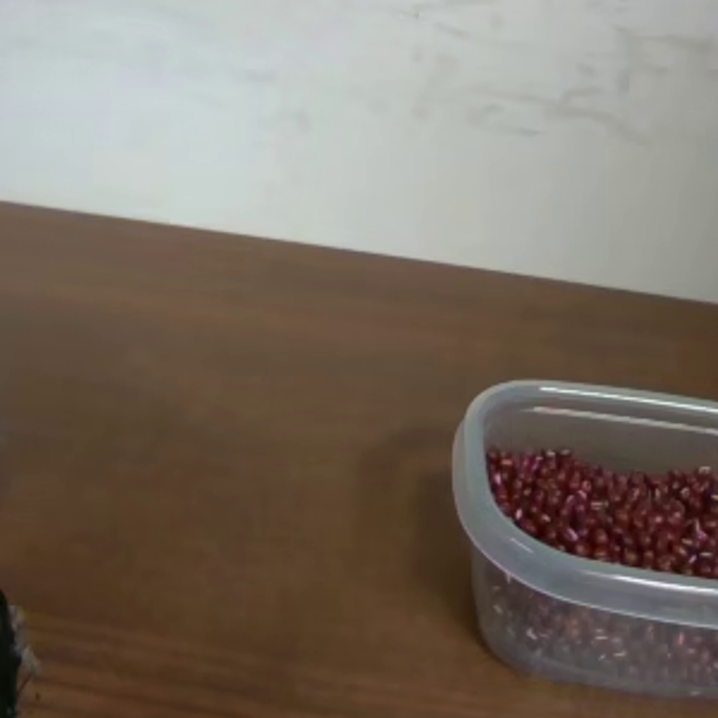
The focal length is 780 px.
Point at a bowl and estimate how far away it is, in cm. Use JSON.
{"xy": [599, 623], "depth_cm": 26.3}
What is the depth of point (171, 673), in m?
0.275
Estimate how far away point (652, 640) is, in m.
0.266
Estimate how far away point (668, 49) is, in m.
0.543
